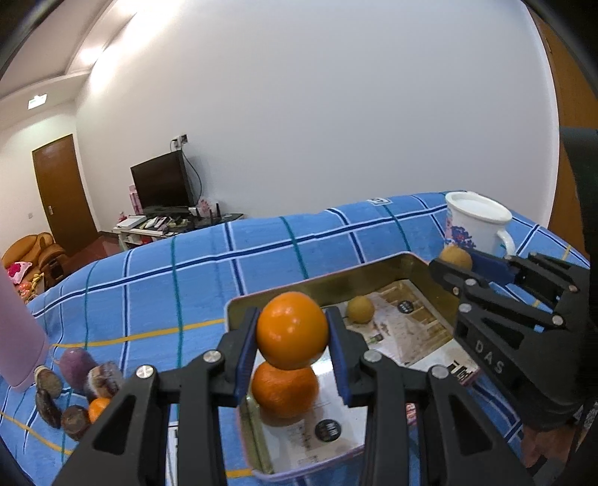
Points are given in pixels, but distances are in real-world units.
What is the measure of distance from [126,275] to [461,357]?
39.2 cm

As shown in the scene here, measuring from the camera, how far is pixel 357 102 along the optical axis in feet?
3.019

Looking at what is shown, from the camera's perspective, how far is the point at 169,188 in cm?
155.7

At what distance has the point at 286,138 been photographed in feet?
3.854

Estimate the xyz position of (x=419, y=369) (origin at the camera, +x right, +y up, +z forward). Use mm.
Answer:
(107, -95, 153)

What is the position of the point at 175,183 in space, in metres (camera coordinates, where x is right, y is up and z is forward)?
(-0.885, 0.547, 1.504)

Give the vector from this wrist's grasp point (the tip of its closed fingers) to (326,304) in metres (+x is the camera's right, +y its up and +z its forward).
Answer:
(0.035, -0.016, 0.104)

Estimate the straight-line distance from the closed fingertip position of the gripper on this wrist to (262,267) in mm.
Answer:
146

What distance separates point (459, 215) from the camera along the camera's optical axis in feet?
0.696

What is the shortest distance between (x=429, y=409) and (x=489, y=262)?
12.6cm

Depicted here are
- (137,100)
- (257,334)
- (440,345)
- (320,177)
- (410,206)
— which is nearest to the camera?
(257,334)

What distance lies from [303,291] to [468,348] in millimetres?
155

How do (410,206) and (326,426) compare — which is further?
(410,206)

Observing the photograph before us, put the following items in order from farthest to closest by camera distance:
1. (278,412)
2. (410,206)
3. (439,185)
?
(439,185), (410,206), (278,412)

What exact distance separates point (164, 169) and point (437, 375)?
74.64 inches

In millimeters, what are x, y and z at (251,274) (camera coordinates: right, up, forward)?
(-48, -23, 266)

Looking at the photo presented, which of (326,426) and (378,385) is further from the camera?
(326,426)

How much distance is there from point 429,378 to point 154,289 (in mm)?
286

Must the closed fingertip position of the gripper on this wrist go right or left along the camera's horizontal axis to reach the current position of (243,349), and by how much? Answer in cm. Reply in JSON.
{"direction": "left", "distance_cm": 2.0}

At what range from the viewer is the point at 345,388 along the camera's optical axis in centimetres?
7.0

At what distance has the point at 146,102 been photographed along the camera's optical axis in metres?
1.379

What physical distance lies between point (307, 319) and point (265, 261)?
0.594ft

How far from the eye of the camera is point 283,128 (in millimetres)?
1149

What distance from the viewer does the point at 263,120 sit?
116.2 cm

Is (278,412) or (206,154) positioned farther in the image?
(206,154)

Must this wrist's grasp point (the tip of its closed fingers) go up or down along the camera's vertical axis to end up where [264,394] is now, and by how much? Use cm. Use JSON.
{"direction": "down", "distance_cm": 5.5}

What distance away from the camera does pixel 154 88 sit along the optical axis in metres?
1.281
